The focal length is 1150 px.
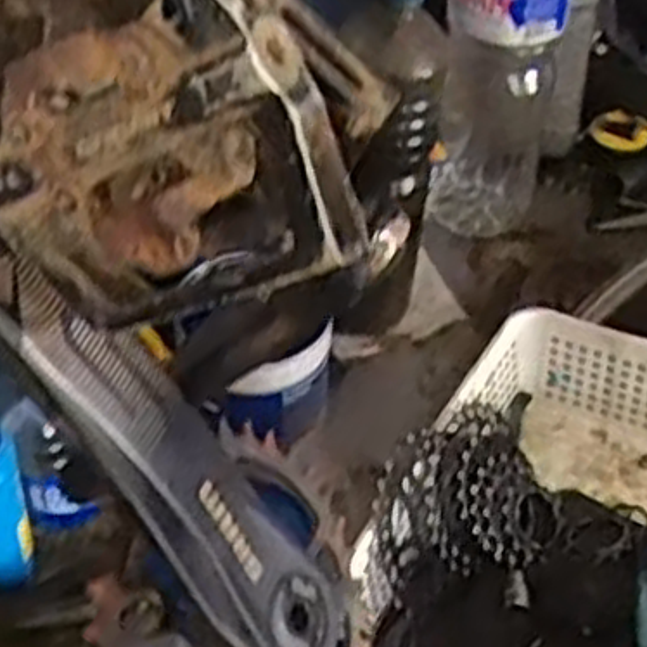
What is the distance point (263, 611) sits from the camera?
1.211ft

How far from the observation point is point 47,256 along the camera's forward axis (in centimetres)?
28.5

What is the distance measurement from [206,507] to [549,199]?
0.703m

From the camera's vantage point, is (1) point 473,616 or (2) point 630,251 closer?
(1) point 473,616

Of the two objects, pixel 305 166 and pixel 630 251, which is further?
pixel 630 251

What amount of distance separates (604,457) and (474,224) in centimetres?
26.4

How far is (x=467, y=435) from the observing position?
0.690 m

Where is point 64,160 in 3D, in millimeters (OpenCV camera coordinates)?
(-58, -37, 262)

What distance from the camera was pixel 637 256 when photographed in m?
0.923

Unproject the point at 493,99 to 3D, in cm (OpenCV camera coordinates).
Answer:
(13.1, -17.1, 88.2)

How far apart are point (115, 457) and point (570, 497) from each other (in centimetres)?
46.2

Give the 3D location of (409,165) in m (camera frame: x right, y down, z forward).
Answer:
(0.057, -0.104, 0.759)

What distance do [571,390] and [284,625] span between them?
0.441 m

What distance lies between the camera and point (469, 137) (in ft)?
3.061

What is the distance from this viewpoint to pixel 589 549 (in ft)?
2.258

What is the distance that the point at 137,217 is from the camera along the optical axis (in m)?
0.257

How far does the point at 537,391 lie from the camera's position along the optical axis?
782 millimetres

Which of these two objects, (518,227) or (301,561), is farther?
(518,227)

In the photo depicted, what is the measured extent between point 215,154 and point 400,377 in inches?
23.64

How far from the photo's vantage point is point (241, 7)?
0.750ft

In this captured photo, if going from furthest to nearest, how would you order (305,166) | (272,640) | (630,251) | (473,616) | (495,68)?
(630,251) > (495,68) > (473,616) > (272,640) > (305,166)

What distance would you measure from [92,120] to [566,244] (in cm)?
74.1

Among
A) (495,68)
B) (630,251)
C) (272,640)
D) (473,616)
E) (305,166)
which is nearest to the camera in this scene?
(305,166)
